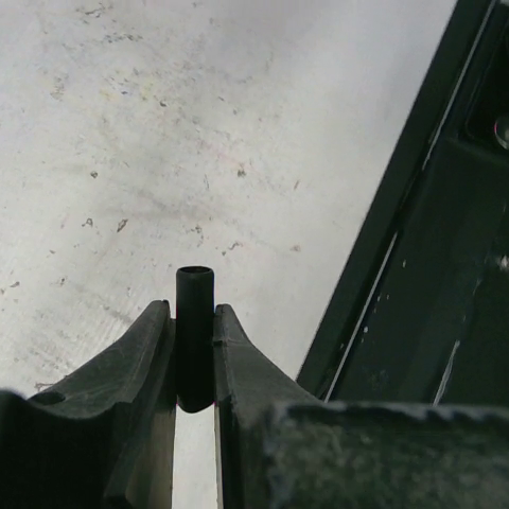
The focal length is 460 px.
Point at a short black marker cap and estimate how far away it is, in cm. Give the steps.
Pixel: (194, 286)
Opposite edges: (194, 266), (194, 413)
Apparent size = 413 - 266 = 147 px
True size: about 4.2 cm
Distance = focal length * true size / apparent size = 460 * 4.2 / 147 = 13.1 cm
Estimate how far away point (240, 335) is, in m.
0.111
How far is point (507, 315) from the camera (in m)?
0.325
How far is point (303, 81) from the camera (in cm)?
36.4
